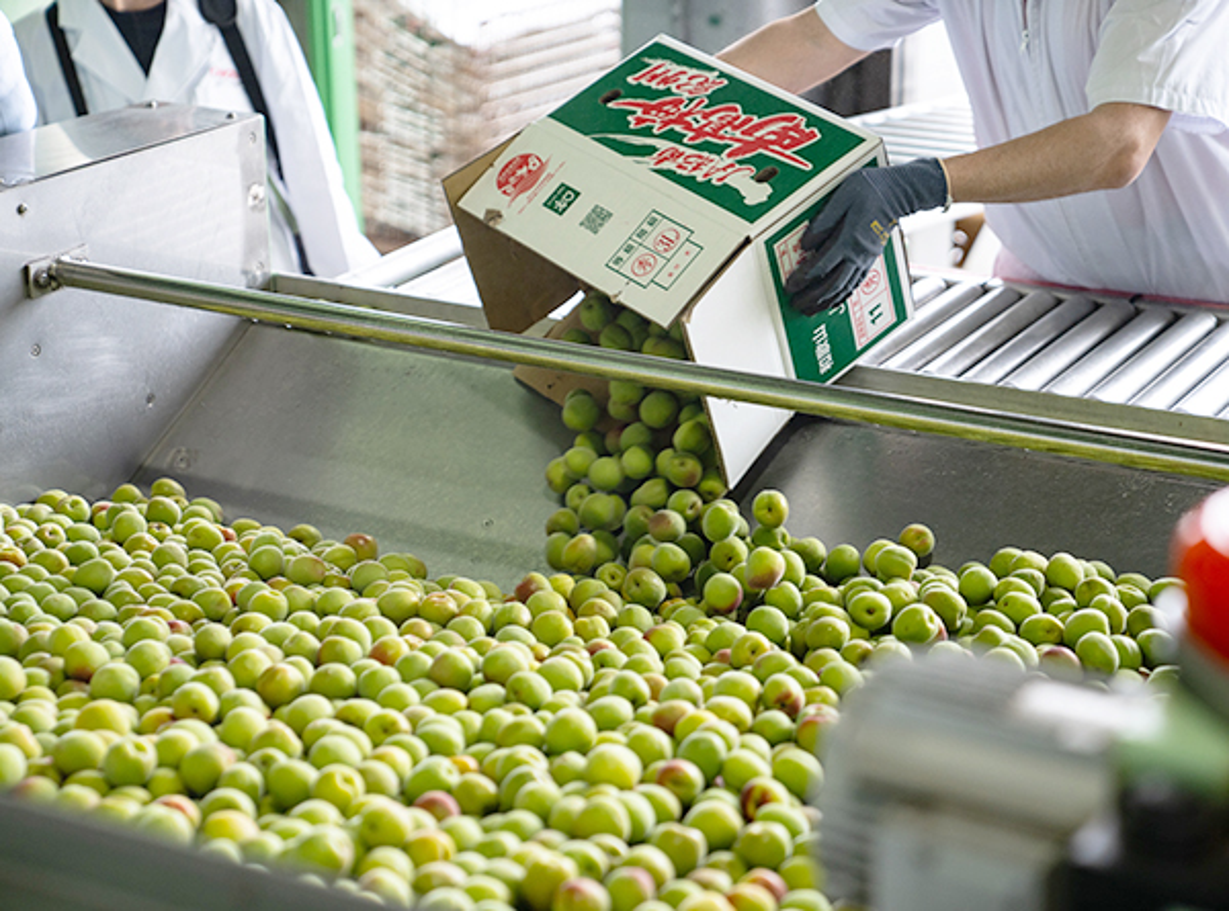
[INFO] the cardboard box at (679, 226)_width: 0.36 m
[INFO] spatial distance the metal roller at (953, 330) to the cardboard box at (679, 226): 0.43 m
